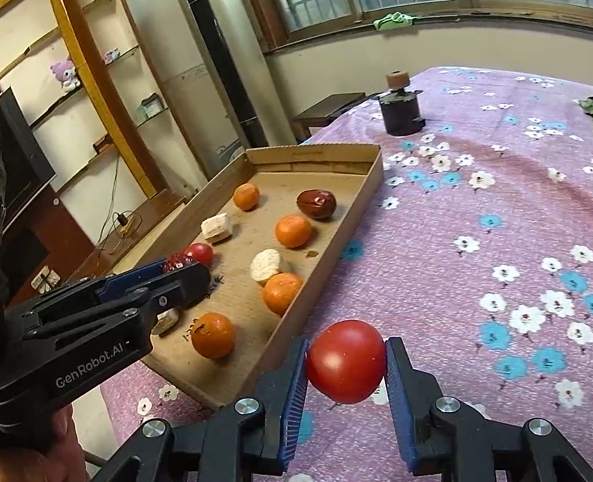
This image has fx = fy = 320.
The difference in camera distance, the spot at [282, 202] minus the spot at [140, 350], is 10 in.
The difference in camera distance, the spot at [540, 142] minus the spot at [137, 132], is -57 in.
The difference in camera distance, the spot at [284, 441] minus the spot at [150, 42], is -59 in.
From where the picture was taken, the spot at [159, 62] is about 67 in away.
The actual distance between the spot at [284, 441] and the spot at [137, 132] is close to 82 in.
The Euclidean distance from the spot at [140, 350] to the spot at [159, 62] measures 86 in.
